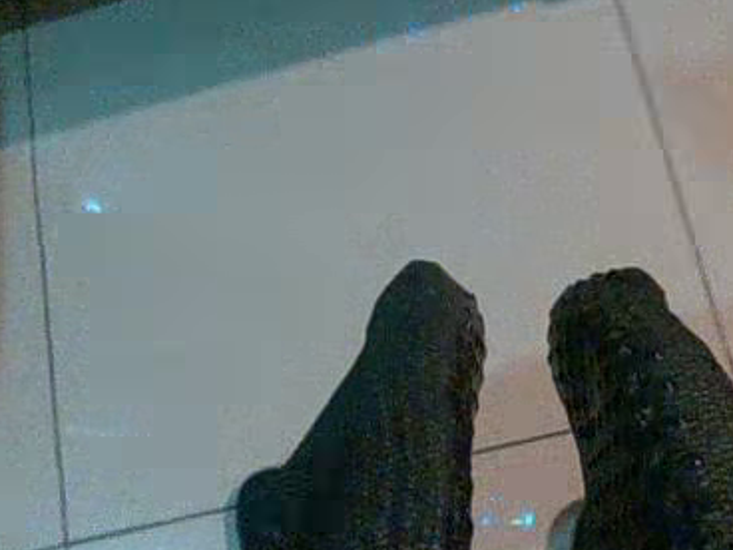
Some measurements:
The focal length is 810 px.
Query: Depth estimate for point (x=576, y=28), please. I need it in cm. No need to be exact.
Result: 63 cm
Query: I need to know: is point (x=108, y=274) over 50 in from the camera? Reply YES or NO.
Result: NO
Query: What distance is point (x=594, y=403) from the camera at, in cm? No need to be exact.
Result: 8 cm
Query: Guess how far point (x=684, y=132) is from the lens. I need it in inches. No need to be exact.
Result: 24 in
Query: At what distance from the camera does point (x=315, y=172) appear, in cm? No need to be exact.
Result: 69 cm
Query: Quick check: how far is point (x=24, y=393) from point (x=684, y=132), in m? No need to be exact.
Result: 0.60 m
